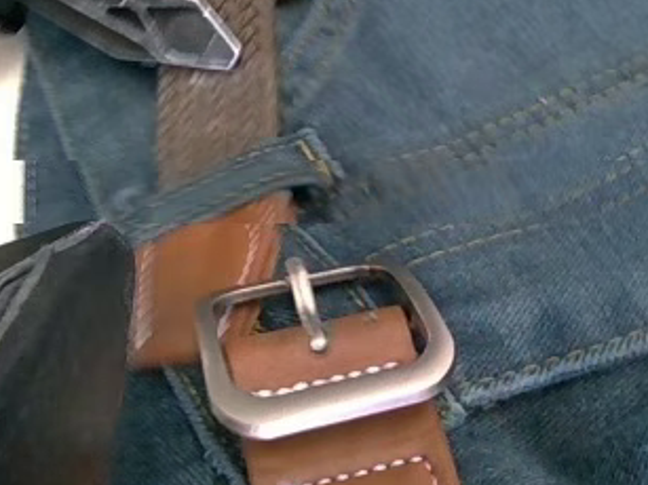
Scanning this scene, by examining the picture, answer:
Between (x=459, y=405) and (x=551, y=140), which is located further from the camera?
(x=551, y=140)

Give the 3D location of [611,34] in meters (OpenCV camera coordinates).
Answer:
(0.075, -0.054, 0.214)

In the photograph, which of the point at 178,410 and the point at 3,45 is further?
the point at 3,45

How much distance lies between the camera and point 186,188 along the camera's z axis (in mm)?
184

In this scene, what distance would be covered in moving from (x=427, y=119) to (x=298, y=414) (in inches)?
3.92

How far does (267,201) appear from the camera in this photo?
17.7 centimetres

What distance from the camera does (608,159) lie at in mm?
190

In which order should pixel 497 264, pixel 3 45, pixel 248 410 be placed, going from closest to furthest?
1. pixel 248 410
2. pixel 497 264
3. pixel 3 45

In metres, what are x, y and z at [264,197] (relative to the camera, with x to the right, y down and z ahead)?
(-0.013, -0.010, 0.177)

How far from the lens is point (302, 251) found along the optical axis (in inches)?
6.87

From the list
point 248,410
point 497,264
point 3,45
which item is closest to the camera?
point 248,410

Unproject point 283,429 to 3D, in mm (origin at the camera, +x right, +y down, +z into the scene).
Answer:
(-6, 28, 130)

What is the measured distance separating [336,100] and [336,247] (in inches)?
1.84

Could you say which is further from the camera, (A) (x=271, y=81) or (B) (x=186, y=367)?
(A) (x=271, y=81)

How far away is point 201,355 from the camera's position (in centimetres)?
14.7

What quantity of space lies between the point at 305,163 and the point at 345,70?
4.7 cm

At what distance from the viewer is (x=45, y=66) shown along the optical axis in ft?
0.769

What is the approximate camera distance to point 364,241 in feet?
0.616

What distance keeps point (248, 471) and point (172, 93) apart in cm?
10.5

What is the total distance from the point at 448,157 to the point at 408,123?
1.5 centimetres

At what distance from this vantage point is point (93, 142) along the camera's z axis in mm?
215

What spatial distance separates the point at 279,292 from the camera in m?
0.158

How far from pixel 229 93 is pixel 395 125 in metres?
0.042
